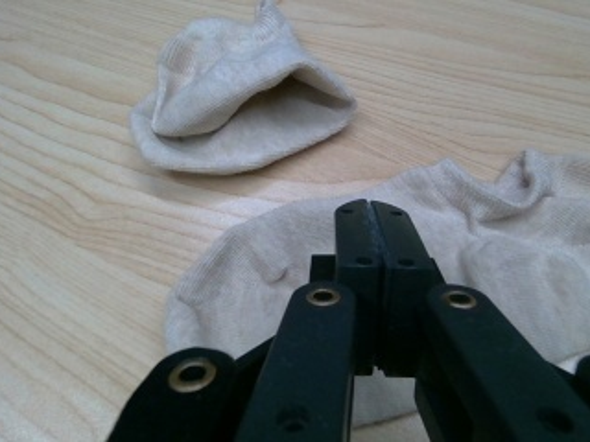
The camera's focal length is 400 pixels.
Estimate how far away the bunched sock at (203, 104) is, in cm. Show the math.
Real size: about 7.6 cm
Edge pixels: (134, 134), (312, 57)
Apparent size = sqrt((312 - 134)^2 + (134 - 57)^2) = 194 px
Depth = focal length * real size / apparent size = 400 * 7.6 / 194 = 15.7 cm
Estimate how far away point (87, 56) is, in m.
0.212
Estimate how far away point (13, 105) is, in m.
0.191
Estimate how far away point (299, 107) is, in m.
0.174
